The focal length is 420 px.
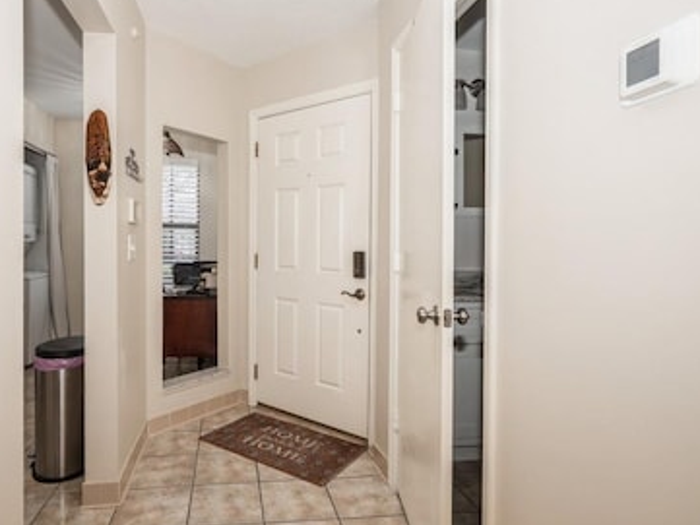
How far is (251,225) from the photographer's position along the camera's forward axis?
10.1 feet

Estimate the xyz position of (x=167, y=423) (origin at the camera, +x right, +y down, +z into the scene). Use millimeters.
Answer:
(-1269, 1098, 2638)

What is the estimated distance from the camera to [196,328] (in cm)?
362

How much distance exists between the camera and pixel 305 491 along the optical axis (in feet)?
6.91

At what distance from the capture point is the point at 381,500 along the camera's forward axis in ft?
6.92

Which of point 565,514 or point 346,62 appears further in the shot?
point 346,62

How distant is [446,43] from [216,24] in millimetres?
1764

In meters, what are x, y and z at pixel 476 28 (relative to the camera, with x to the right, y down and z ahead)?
(0.71, -1.44, 2.84)

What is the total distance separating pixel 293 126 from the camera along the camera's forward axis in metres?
2.94

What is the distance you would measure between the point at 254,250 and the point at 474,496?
204cm

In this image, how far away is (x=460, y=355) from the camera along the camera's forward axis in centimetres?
254

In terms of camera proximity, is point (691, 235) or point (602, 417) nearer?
point (691, 235)

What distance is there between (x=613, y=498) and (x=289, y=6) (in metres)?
2.66

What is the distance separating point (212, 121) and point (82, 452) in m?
2.31

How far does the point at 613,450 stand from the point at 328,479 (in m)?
1.56

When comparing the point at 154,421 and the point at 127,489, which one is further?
the point at 154,421

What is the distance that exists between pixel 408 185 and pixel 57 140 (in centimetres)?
442

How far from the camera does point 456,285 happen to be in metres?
2.85

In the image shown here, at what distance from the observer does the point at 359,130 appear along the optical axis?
2.70 meters

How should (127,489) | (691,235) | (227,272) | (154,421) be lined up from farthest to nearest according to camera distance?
(227,272), (154,421), (127,489), (691,235)

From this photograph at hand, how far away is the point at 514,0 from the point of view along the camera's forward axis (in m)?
1.40

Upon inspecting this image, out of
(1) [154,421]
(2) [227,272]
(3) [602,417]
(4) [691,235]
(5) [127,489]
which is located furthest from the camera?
(2) [227,272]

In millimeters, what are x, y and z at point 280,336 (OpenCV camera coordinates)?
(-563, 549, 3038)
